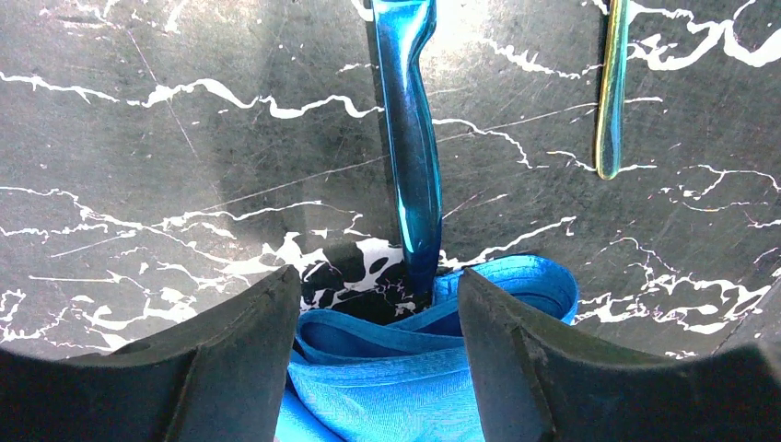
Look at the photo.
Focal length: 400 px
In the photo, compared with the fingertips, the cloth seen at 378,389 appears lower.
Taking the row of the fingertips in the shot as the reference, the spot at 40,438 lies below it.
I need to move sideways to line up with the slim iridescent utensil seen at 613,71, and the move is 3.3 in to the right.
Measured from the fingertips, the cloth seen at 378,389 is 1.7 in away.
